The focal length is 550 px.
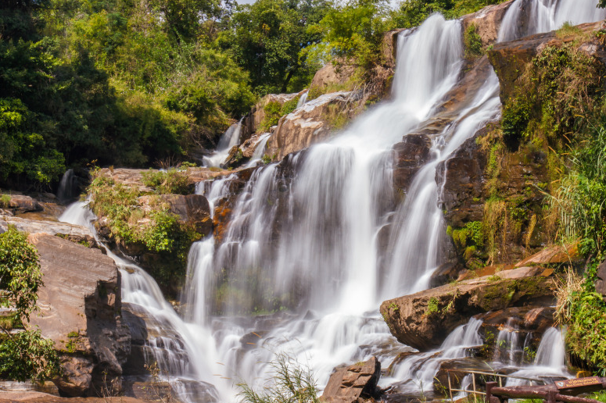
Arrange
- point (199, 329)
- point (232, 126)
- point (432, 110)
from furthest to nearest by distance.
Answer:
1. point (232, 126)
2. point (432, 110)
3. point (199, 329)

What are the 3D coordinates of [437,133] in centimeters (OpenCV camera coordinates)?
(427, -215, 1719)

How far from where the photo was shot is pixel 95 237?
15494mm

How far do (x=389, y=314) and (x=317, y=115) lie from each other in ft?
50.0

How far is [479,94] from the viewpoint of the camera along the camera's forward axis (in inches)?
759

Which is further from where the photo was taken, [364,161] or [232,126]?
[232,126]

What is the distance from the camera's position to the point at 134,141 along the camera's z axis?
26758 millimetres

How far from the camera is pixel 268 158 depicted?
26.0m

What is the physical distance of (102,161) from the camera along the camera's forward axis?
84.3 feet

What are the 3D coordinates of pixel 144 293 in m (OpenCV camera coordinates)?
(-4.45, 2.59, 15.80)

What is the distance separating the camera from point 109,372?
11.1 m

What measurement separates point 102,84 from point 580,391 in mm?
23725

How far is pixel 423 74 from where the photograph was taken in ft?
76.4

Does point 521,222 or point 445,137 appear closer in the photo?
point 521,222

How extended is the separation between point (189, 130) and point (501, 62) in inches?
759

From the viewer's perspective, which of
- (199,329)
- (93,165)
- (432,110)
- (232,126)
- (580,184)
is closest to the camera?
(580,184)

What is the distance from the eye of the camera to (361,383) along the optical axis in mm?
9159

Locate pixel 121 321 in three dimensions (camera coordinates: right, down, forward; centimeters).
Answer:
(-400, 266, 1245)

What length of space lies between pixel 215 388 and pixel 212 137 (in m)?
21.2

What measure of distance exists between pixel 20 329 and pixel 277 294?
843 centimetres

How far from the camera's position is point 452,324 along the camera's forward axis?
1101cm

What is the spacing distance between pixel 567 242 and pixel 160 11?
3635cm

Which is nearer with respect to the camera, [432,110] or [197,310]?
[197,310]
